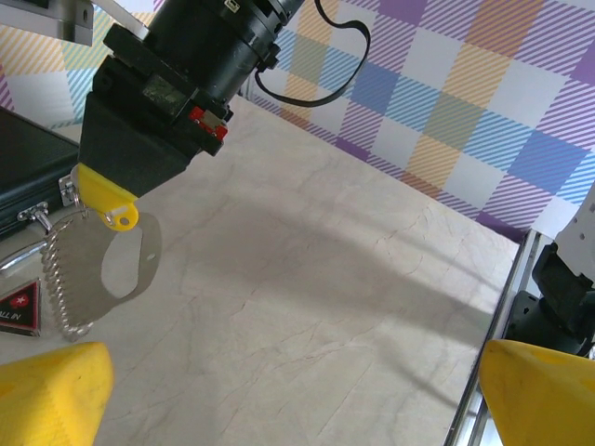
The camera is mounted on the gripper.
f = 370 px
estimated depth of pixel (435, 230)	60.8 cm
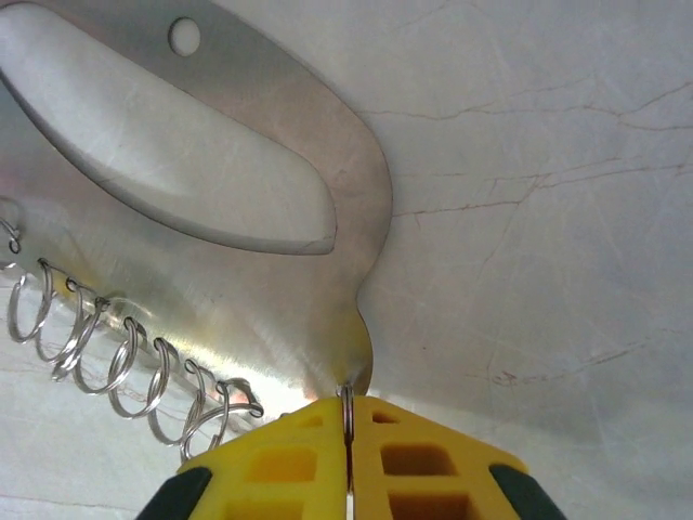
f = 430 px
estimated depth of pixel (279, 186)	9.9 cm
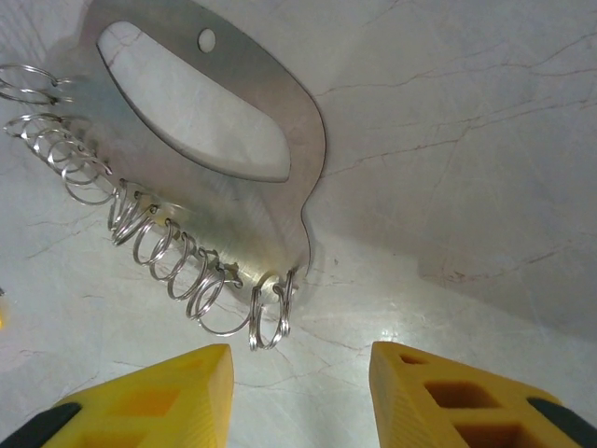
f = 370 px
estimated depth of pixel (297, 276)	13.4 cm
